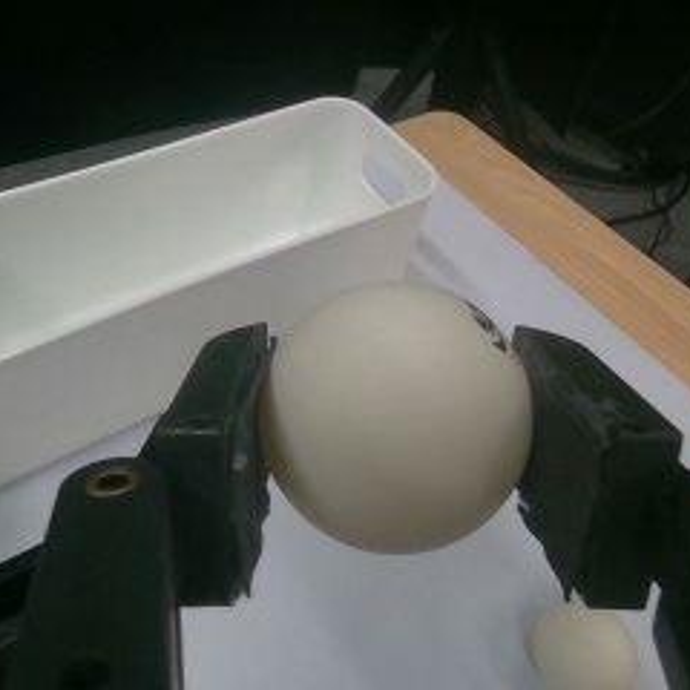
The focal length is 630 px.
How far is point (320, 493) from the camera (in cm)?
8.4
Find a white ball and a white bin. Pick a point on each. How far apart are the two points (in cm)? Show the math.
White ball: at (398, 395), depth ≈ 8.0 cm
White bin: at (110, 320), depth ≈ 25.2 cm
Gap across the image ≈ 9.8 cm
Depth gap = 25.2 − 8.0 = 17.2 cm
Total distance = √(gap across the image² + depth gap²) = √(9.8² + 17.2²) = 19.8 cm
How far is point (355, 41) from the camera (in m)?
1.359
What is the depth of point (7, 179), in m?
1.390
